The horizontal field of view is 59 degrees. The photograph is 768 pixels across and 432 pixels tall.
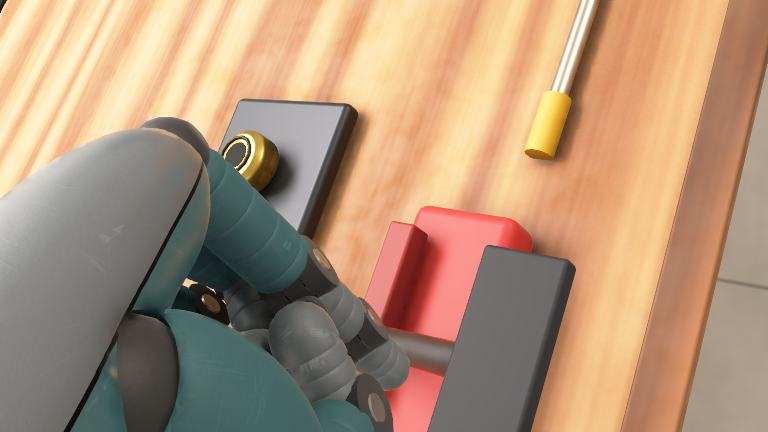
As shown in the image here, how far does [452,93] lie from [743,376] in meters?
0.75

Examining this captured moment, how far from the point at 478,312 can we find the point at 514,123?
0.22 metres

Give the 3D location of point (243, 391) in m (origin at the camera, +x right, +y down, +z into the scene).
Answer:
(-0.021, 0.026, 0.099)

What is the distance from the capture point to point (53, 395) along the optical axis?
7.8 centimetres

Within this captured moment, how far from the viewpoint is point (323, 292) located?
0.17m

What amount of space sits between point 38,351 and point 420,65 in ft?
1.48

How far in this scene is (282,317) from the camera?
15.1 cm

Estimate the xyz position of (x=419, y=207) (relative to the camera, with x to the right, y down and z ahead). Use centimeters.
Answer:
(2.4, -0.6, 45.9)

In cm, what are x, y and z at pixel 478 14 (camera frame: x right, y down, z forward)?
(6.9, -14.7, 49.4)

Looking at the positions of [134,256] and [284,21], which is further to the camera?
[284,21]

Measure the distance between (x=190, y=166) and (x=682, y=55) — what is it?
0.35 m

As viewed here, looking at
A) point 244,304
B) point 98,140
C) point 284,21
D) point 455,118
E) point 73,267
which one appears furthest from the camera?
point 284,21

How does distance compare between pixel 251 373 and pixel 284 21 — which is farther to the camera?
pixel 284 21

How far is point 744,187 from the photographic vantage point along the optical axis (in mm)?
1065

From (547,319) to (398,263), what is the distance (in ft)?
0.51

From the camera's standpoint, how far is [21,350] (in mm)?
79

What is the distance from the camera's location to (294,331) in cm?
14.8

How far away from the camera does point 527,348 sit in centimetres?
23.7

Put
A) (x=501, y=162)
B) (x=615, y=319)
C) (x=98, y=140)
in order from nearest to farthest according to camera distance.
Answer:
(x=98, y=140)
(x=615, y=319)
(x=501, y=162)

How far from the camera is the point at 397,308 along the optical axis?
387 mm

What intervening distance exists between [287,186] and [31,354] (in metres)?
0.43

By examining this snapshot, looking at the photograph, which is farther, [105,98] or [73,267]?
[105,98]

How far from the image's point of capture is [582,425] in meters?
0.35
